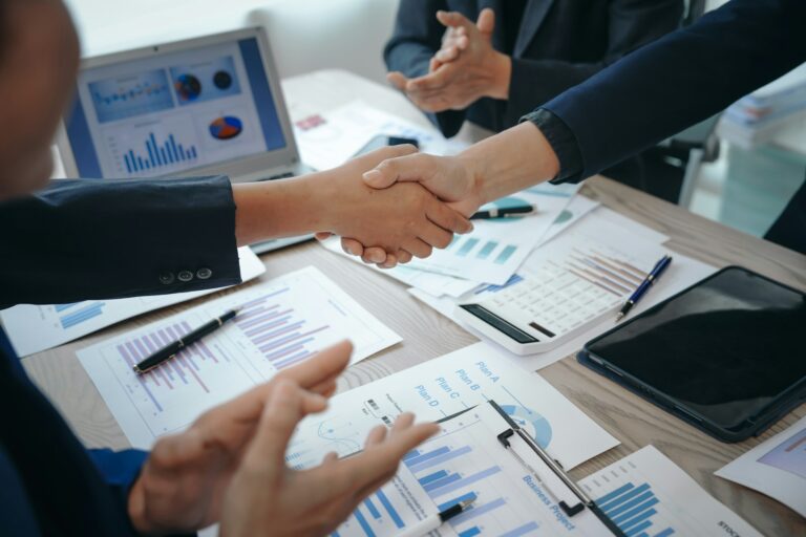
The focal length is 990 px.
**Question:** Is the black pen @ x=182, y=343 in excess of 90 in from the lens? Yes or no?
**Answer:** No

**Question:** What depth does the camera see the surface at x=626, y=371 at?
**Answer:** 35.0 in

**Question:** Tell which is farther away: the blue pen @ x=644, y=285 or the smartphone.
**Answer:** The smartphone

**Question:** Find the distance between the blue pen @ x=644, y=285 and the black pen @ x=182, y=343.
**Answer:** 18.2 in

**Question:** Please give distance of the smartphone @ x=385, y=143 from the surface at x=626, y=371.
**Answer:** 22.3 in

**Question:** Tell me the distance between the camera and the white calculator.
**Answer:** 38.8 in

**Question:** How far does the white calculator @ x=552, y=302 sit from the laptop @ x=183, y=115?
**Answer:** 21.1 in

